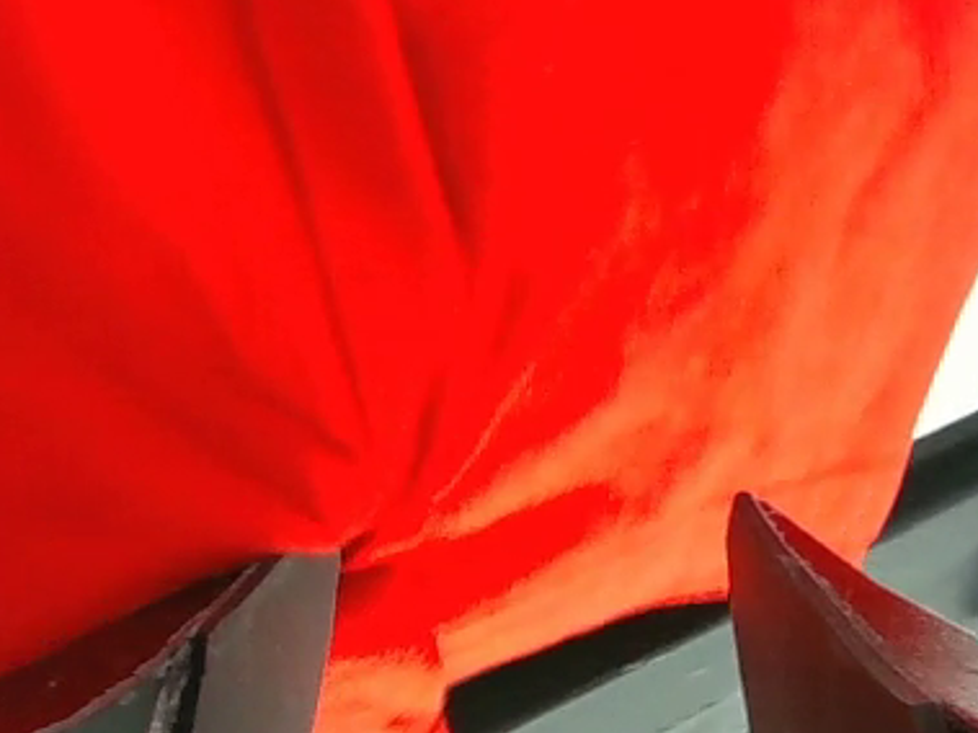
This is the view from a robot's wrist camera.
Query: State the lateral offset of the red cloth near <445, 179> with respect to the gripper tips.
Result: 9 millimetres left
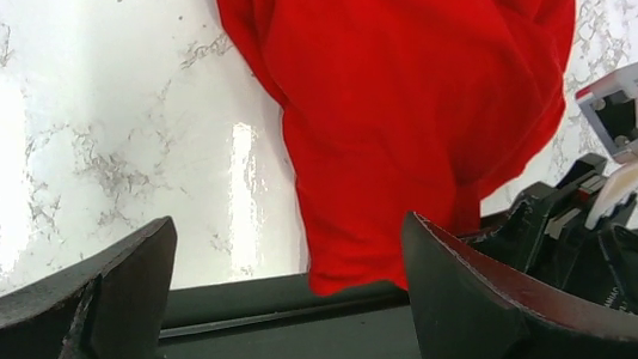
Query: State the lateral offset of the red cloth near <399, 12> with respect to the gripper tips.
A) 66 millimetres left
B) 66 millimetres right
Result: B
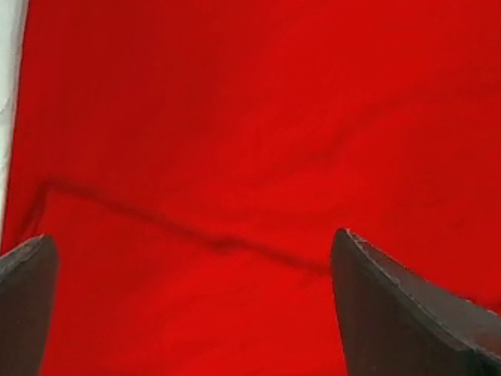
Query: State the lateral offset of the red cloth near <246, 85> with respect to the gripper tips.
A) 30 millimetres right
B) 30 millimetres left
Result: A
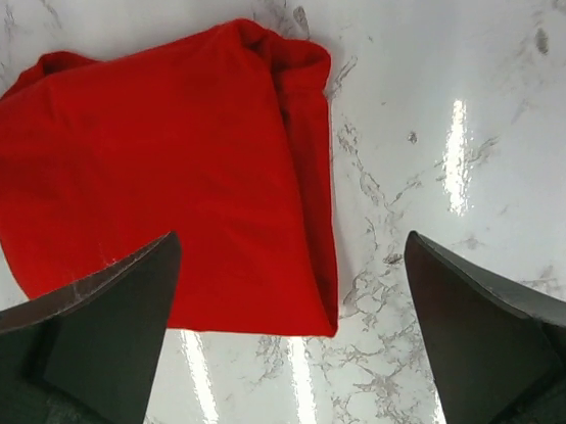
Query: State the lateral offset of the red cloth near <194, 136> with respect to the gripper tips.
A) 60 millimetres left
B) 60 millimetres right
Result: A
